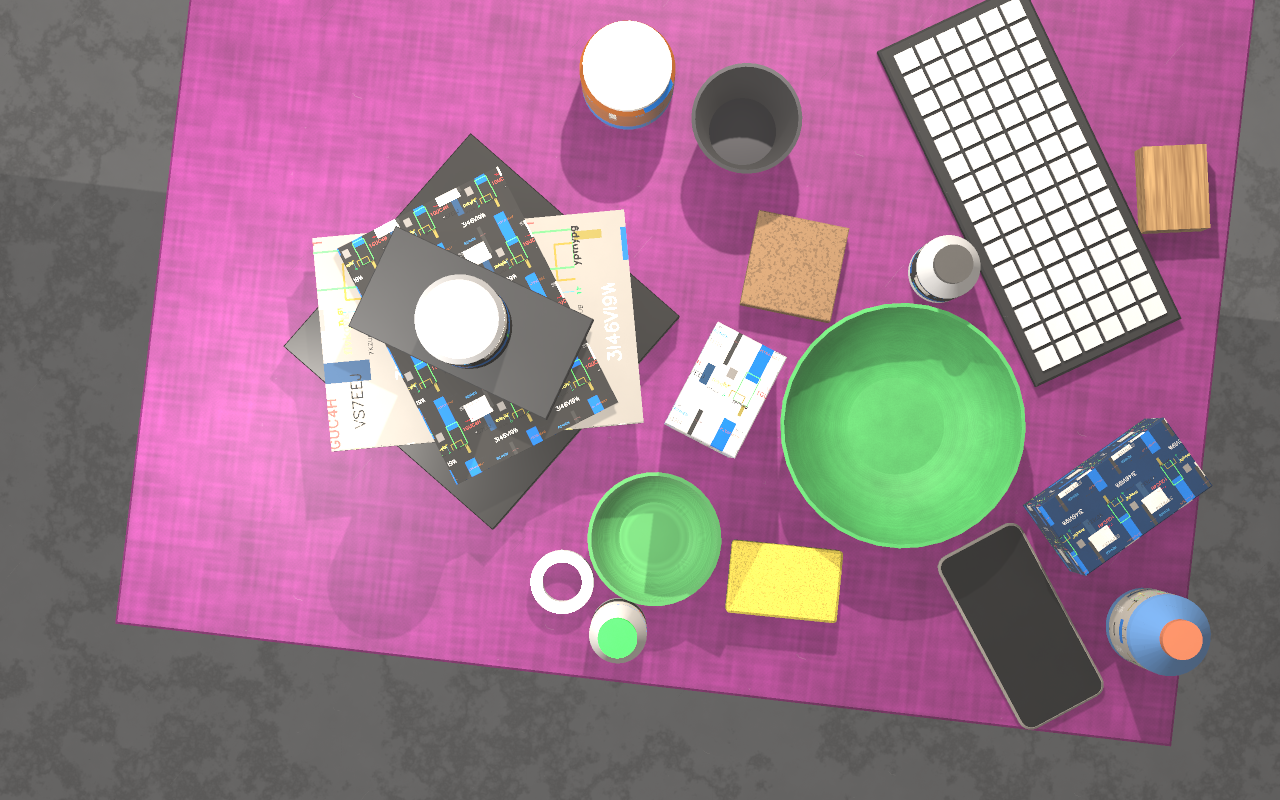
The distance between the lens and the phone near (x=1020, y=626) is 7.0 ft.
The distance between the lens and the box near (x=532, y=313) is 6.7 ft.
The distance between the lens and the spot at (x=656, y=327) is 7.0 ft.
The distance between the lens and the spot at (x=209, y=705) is 9.7 ft.
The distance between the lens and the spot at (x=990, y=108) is 7.0 ft.
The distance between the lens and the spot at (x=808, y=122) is 7.1 ft.
